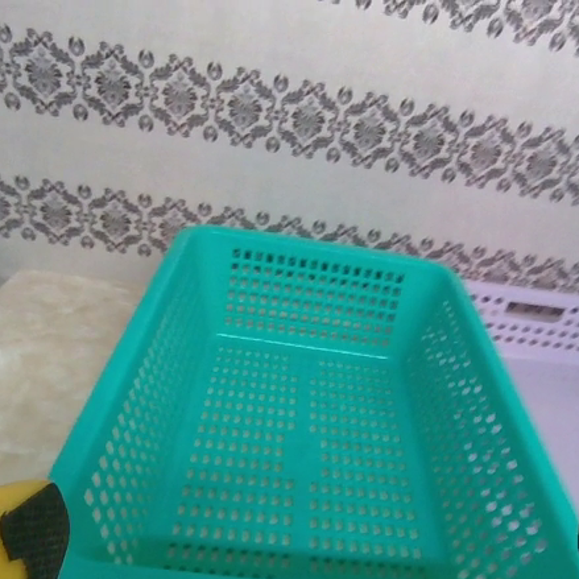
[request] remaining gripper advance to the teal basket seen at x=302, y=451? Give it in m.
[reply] 0.251 m
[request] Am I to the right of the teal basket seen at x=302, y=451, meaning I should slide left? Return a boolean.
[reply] true
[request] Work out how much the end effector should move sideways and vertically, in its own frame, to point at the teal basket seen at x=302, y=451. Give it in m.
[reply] 0.015 m left / 0.198 m down
